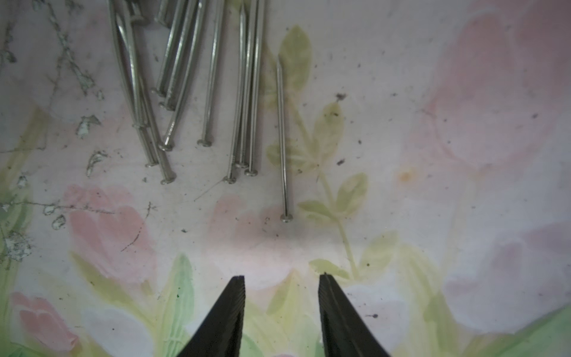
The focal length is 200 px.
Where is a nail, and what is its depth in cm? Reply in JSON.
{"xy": [286, 217], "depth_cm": 11.2}
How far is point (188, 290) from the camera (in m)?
0.14
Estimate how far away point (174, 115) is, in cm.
9.9
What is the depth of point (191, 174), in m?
0.11
